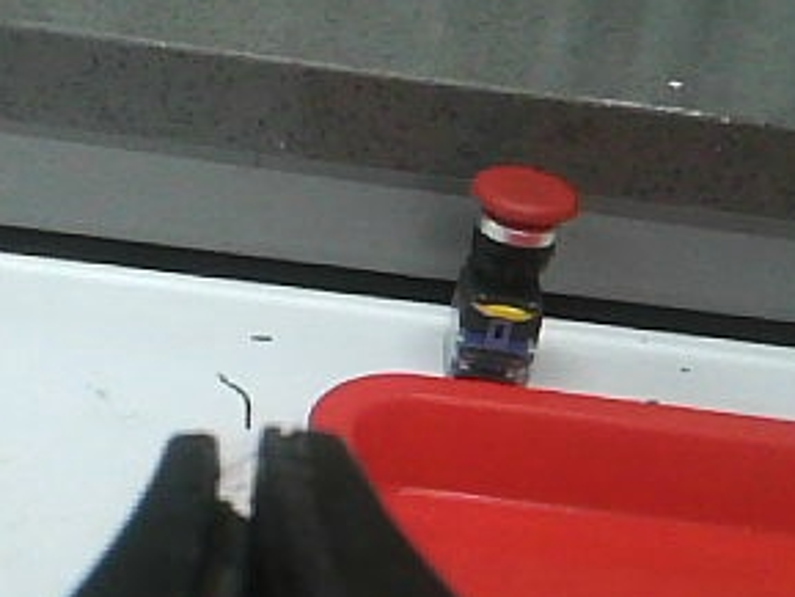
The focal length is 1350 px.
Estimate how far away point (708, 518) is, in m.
0.43
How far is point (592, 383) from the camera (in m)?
0.51
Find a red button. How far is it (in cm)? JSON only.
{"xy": [524, 199], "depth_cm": 47.0}
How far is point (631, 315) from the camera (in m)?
0.56
